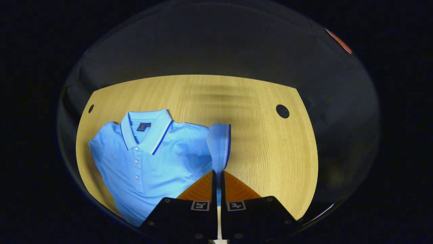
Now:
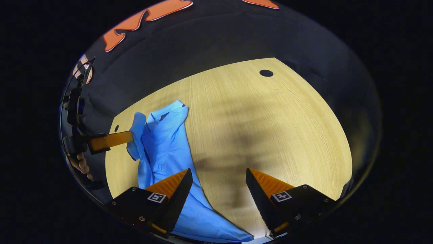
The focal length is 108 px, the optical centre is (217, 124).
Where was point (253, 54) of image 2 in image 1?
[277, 78]
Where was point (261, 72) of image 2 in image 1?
[278, 107]
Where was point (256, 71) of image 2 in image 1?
[272, 104]
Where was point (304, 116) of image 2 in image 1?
[294, 177]
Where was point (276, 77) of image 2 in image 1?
[290, 120]
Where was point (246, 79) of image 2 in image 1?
[259, 112]
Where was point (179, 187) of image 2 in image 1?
on the gripper
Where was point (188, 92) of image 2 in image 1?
[182, 101]
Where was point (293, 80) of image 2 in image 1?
[304, 130]
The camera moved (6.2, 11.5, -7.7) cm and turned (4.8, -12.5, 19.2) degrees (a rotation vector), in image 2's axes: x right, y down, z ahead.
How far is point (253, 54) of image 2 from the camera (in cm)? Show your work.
In image 1: (277, 78)
Lens distortion: too large to triangulate
Depth by eye ≈ 38.6 cm
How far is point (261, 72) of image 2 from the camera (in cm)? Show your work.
In image 1: (278, 107)
Lens distortion: too large to triangulate
Depth by eye ≈ 34.7 cm
